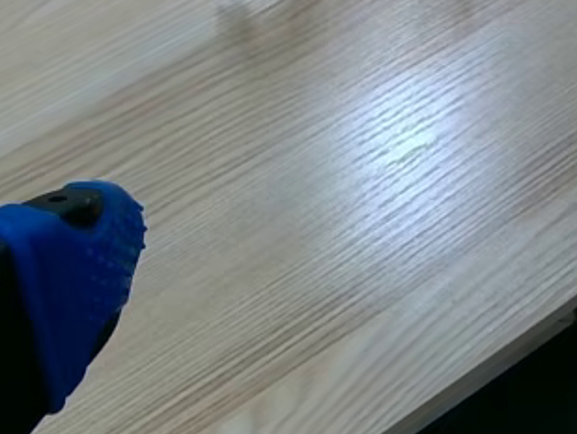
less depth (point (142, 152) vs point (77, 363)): point (77, 363)
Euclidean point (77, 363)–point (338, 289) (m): 0.188
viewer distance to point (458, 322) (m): 0.270
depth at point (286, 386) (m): 0.271
